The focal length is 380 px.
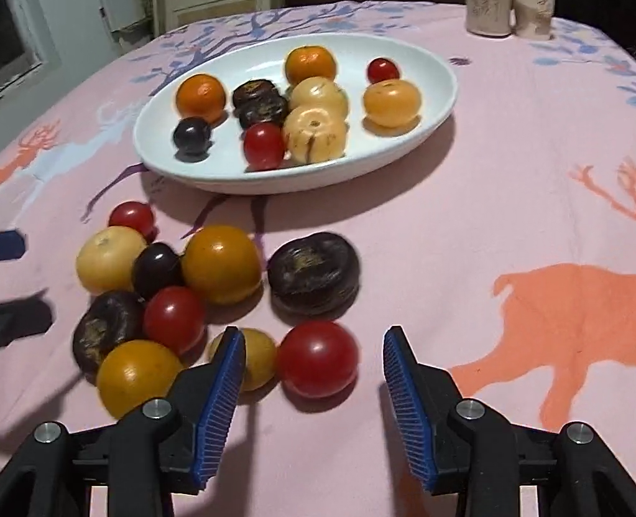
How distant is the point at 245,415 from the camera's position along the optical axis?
0.478ft

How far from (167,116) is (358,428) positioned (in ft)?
0.966

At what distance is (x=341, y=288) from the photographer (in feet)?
0.534

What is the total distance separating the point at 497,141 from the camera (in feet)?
0.816

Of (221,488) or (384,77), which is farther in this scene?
(384,77)

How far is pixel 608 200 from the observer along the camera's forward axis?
0.192m

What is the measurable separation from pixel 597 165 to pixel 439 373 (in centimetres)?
22.5

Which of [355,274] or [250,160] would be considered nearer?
[355,274]

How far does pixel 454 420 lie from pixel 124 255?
0.173 meters

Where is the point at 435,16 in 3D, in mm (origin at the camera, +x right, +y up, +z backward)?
(183, 372, -486)

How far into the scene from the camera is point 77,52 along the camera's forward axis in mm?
1155

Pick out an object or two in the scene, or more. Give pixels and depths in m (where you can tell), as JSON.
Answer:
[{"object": "red tomato", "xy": [316, 359], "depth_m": 0.134}, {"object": "white plate", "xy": [381, 145]}]

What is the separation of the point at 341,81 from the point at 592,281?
0.271 m

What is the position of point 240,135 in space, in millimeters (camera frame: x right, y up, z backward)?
(-60, 94, -282)

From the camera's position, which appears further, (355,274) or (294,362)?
(355,274)

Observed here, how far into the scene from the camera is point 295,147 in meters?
0.219

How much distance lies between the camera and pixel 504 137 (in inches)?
9.87

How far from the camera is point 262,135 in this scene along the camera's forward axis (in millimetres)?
227
